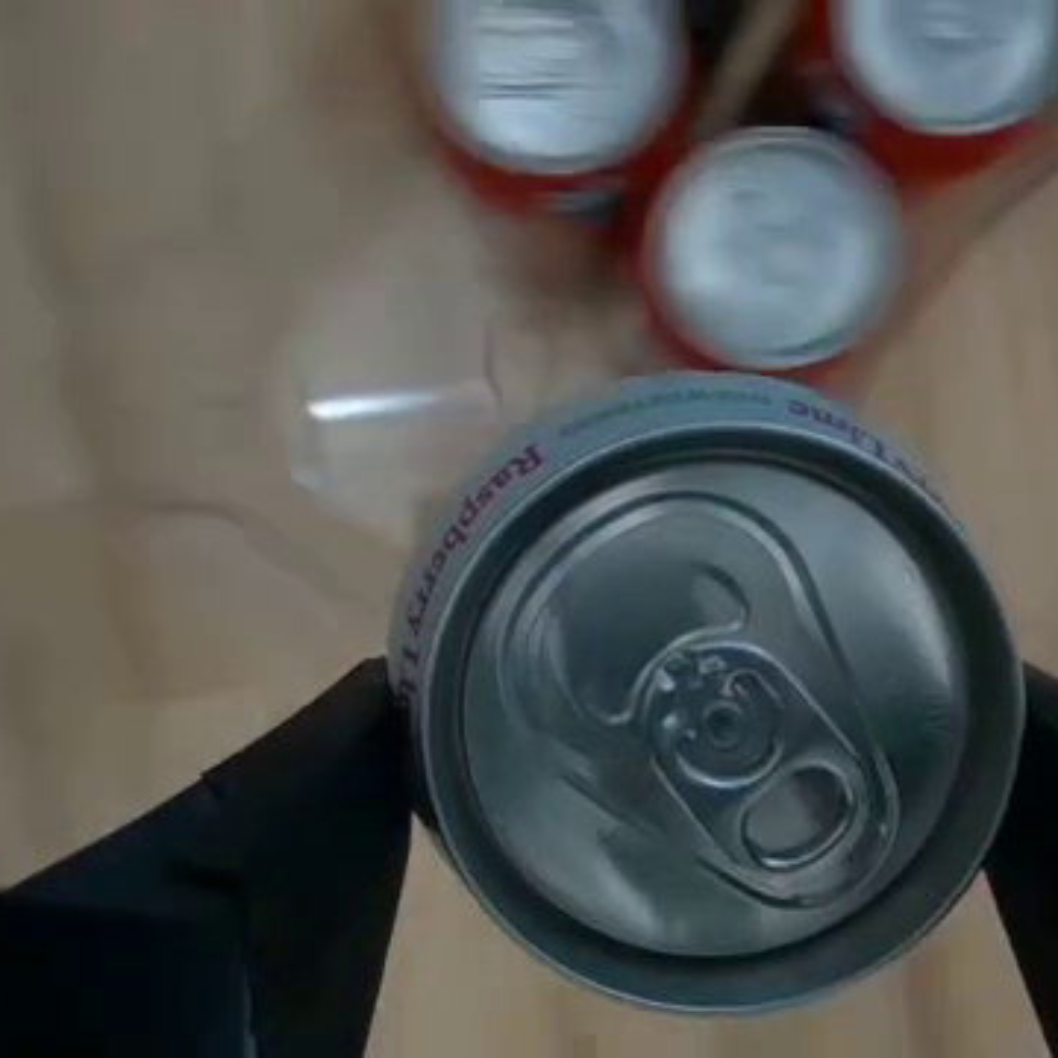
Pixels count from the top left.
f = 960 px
How far is the red can @ (556, 74) from where the picture was taken, in centimeters? Answer in a sentence.
Along the camera's viewing axis, the red can @ (556, 74) is 20.8 cm out.
the silver-grey soda can @ (706, 659) broader than 4 cm
yes
depth of the silver-grey soda can @ (706, 659)
In centimeters, please. Answer in a sentence.
In this image, the depth of the silver-grey soda can @ (706, 659) is roughly 8.6 cm.
